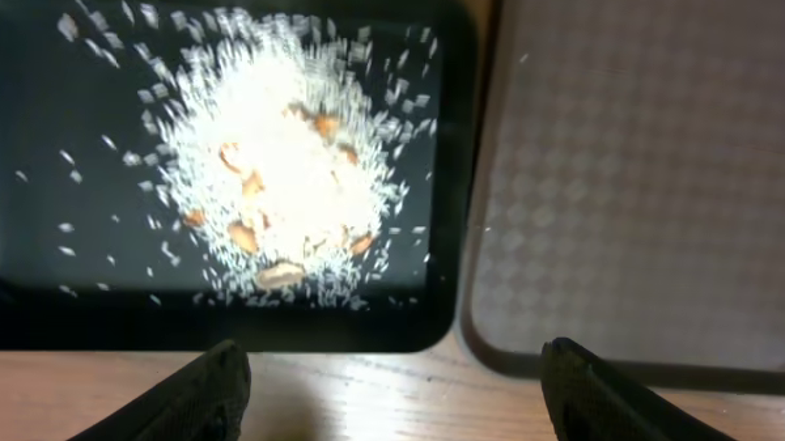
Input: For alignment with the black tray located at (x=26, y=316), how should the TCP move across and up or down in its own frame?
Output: Left 20.5 cm and down 8.5 cm.
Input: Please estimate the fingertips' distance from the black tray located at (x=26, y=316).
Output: Around 25.0 cm.
